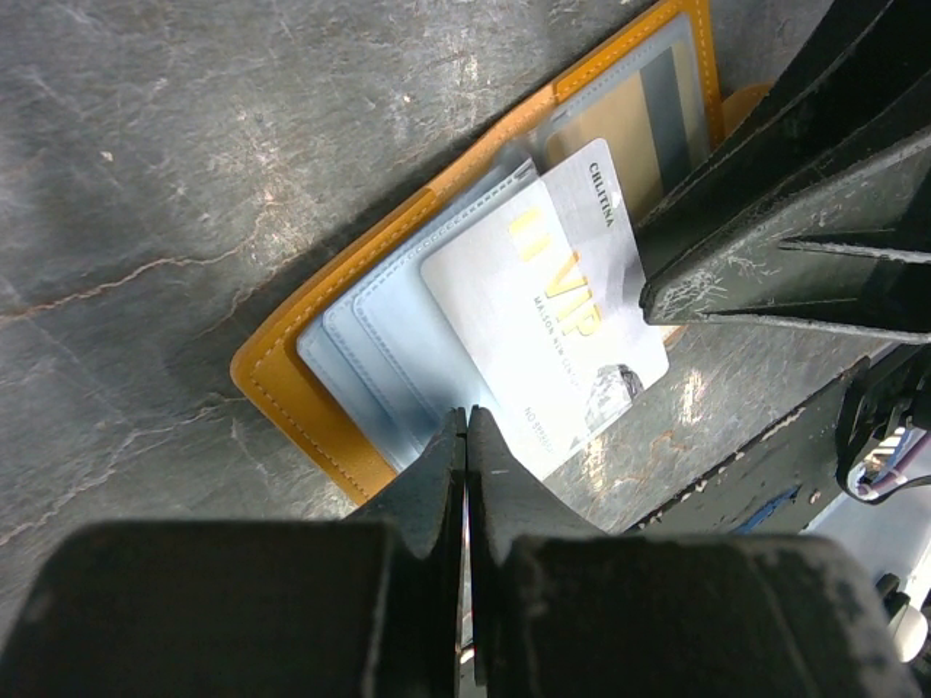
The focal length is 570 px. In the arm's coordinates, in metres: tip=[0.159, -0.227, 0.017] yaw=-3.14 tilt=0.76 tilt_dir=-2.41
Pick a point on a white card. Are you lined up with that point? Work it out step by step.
White card: at (560, 327)
Where the gripper would land if lowered straight down: (442, 408)
Error right in the picture ≈ 0.029 m
Error up in the picture ≈ 0.022 m
Picture right, in the arm's axes = (cos(yaw), sin(yaw)) = (cos(-3.14), sin(-3.14)) = (-1.000, -0.002)
Picture up, in the arm's axes = (-sin(yaw), cos(yaw)) = (0.002, -1.000)
Move = error right × picture right + error up × picture up = 0.029 × (-1.000, -0.002) + 0.022 × (0.002, -1.000) = (-0.029, -0.022) m
Target = tip + move = (0.159, -0.227) + (-0.029, -0.022) = (0.130, -0.249) m
Length of the move = √((-0.029)² + (-0.022)²) = 0.036 m
Lined up (within 0.02 m)? 0.036 ≥ 0.02, so no
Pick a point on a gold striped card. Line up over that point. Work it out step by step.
Gold striped card: at (640, 124)
Where the gripper would land if lowered straight down: (442, 408)
Error right in the picture ≈ 0.059 m
Error up in the picture ≈ 0.073 m
Picture right, in the arm's axes = (cos(yaw), sin(yaw)) = (cos(-3.14), sin(-3.14)) = (-1.000, -0.002)
Picture up, in the arm's axes = (-sin(yaw), cos(yaw)) = (0.002, -1.000)
Move = error right × picture right + error up × picture up = 0.059 × (-1.000, -0.002) + 0.073 × (0.002, -1.000) = (-0.059, -0.073) m
Target = tip + move = (0.159, -0.227) + (-0.059, -0.073) = (0.100, -0.300) m
Length of the move = √((-0.059)² + (-0.073)²) = 0.094 m
Lined up before the move (within 0.02 m)? 0.094 ≥ 0.02, so no
